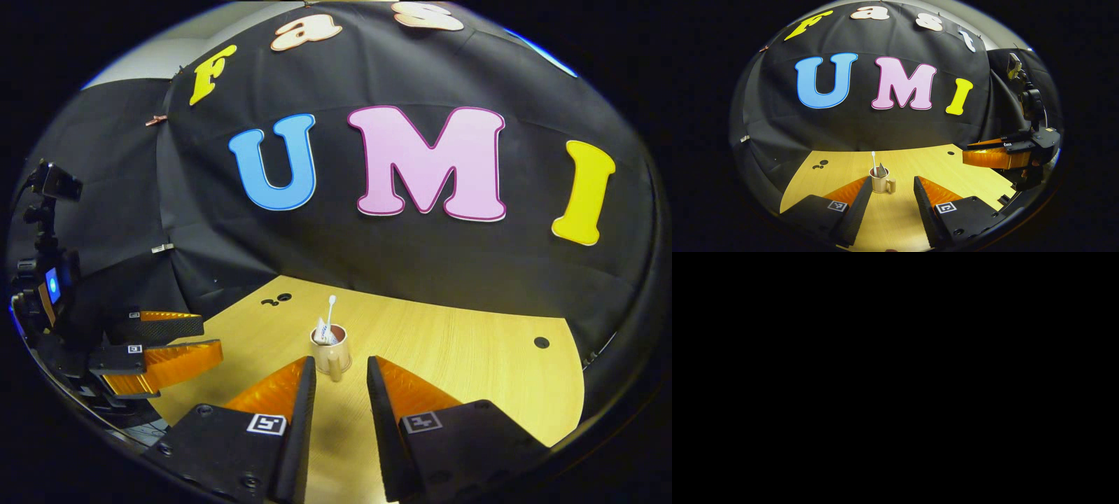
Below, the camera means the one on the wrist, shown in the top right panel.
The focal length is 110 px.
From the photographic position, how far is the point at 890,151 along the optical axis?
2.436 feet

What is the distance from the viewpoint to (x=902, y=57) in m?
0.47

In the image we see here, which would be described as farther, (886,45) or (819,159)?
(819,159)

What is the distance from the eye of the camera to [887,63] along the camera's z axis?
0.47 m

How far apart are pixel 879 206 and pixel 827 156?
0.47 m

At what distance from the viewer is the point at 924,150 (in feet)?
2.56

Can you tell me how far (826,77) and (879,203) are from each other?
2.156ft

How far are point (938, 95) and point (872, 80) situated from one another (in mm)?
406

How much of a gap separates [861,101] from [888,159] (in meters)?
0.41

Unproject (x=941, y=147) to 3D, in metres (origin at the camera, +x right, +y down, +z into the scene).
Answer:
(0.373, 0.169, 0.852)

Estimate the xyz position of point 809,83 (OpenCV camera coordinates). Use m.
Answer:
(-0.417, -0.253, 0.383)

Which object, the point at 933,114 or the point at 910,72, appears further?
the point at 933,114

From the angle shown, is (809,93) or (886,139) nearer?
(809,93)

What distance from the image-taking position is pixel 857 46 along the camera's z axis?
386 millimetres

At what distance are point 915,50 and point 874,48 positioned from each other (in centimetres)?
22.2

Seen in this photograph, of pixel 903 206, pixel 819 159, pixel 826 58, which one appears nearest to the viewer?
pixel 903 206

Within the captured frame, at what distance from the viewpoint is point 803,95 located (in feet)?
1.29

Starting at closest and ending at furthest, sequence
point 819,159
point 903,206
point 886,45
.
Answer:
1. point 903,206
2. point 886,45
3. point 819,159

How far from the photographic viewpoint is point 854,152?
68.5cm

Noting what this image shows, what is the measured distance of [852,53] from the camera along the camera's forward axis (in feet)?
1.29

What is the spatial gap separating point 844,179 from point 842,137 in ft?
0.94

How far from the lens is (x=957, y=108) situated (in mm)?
701

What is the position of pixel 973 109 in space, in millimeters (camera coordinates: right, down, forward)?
(631, -173, 735)
